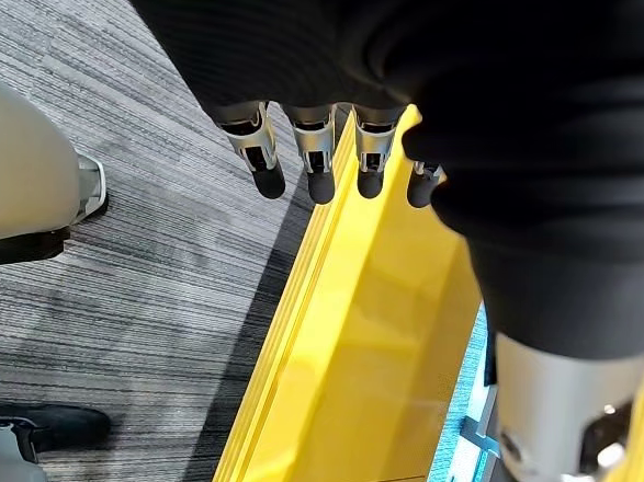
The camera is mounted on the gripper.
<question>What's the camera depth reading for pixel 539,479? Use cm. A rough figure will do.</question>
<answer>Approximately 7 cm.</answer>
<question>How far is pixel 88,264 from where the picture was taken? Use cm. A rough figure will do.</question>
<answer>Maybe 50 cm.</answer>
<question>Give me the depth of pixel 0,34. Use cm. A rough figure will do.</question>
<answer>Estimated at 47 cm.</answer>
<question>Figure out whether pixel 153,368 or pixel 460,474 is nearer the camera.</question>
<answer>It looks like pixel 153,368 is nearer.</answer>
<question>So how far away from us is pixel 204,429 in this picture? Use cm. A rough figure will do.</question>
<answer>Pixel 204,429 sits about 58 cm away.</answer>
